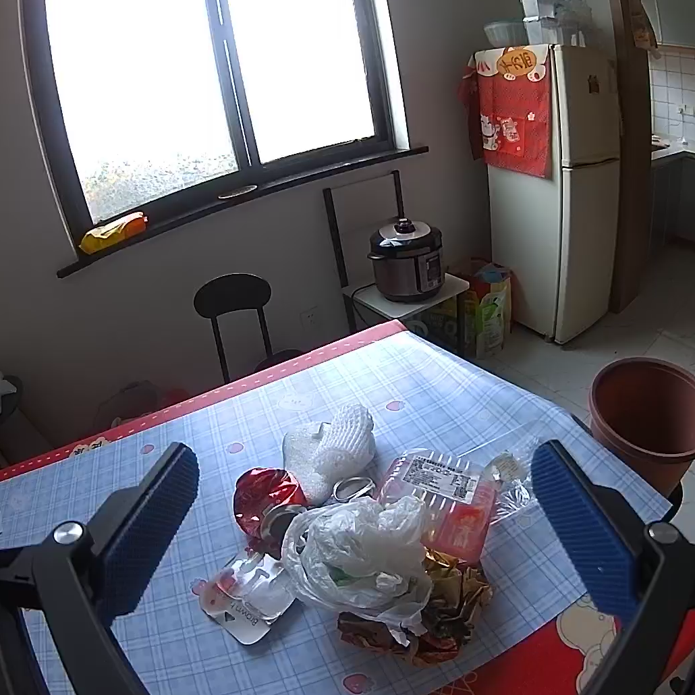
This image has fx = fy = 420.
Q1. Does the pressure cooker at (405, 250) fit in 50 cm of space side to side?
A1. yes

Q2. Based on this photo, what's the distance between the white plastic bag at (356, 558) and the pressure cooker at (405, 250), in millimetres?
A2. 1218 mm

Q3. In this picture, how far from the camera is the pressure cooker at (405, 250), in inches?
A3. 57 in

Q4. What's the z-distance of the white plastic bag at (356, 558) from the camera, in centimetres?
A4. 34 cm

